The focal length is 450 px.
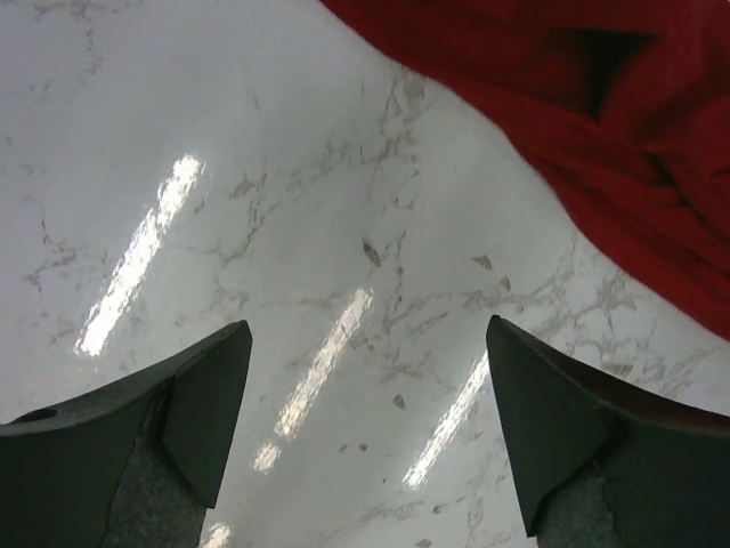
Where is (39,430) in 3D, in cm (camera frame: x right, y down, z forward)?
(-4.6, 2.2, 6.2)

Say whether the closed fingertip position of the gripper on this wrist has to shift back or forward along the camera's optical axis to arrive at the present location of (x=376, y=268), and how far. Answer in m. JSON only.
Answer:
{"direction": "forward", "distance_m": 0.083}

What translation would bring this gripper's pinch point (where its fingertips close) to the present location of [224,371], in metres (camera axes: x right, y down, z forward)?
(-0.039, 0.008, -0.025)

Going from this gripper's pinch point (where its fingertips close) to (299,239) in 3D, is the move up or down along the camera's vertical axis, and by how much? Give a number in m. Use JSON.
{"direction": "up", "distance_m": 0.037}

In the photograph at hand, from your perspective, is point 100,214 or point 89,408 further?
point 100,214

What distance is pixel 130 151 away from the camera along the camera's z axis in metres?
0.193

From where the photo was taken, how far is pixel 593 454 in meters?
0.079

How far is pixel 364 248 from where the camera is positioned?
0.750 feet

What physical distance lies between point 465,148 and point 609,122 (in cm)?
7.0

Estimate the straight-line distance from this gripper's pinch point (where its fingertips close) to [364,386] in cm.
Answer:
10.6

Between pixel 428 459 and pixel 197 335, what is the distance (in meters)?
0.153

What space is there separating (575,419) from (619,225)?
0.669 ft

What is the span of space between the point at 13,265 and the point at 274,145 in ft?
0.409

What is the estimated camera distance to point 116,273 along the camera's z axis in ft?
0.664

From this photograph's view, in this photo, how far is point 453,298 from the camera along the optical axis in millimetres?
247

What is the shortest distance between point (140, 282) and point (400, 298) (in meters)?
0.128

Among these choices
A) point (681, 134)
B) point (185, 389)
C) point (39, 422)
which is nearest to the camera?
point (39, 422)

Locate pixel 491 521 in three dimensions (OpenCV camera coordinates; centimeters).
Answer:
(7.9, 16.1, 29.1)

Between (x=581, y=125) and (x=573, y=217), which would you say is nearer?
(x=581, y=125)

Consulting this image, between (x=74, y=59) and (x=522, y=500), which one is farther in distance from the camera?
(x=74, y=59)

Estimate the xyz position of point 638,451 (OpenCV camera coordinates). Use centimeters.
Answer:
(4.0, 2.6, 6.6)

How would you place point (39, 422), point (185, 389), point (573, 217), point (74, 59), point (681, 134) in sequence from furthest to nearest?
point (573, 217) → point (681, 134) → point (74, 59) → point (185, 389) → point (39, 422)

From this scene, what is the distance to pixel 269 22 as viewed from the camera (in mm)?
195

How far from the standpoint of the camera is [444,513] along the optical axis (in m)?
0.280

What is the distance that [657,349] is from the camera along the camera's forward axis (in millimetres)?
294

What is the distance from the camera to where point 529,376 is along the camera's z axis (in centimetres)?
11.1
